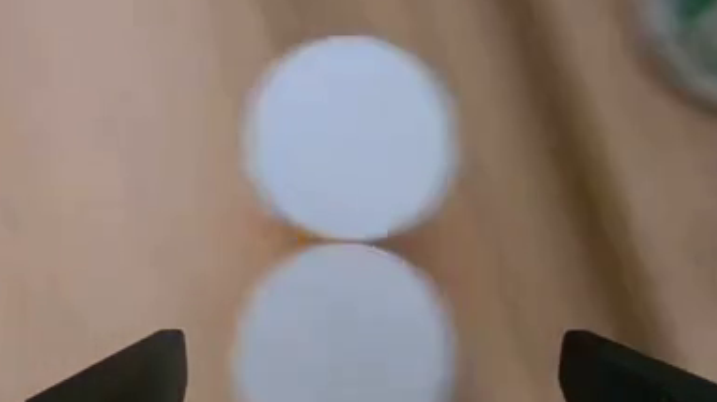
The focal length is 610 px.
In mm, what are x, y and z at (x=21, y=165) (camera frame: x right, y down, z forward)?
(-105, -11, 184)

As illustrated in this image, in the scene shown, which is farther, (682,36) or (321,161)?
(682,36)

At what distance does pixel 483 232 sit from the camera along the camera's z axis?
0.654 feet

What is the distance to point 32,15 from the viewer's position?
0.19 meters

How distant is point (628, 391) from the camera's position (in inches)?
3.44

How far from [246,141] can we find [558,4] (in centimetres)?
9.9

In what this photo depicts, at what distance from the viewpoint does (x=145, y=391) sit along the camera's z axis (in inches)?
3.27

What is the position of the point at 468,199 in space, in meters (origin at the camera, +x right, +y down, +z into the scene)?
(0.035, 0.000, 0.201)

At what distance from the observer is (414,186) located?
0.428ft

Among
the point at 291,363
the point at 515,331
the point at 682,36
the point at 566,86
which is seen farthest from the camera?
the point at 515,331

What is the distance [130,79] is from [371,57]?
0.316 ft

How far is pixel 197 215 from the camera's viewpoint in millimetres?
188

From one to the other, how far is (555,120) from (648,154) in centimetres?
4.4

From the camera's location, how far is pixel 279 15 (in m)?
0.20

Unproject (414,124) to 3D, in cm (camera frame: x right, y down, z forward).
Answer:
(1.2, -1.6, 13.3)

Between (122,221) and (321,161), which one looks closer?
(321,161)

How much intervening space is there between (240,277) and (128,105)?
0.07 m

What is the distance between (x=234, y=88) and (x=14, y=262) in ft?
0.29

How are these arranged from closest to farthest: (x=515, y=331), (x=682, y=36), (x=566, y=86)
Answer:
(x=682, y=36) → (x=566, y=86) → (x=515, y=331)

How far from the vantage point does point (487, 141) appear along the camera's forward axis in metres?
0.20

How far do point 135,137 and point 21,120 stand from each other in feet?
0.12

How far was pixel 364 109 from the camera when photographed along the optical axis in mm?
133

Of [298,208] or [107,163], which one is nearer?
[298,208]
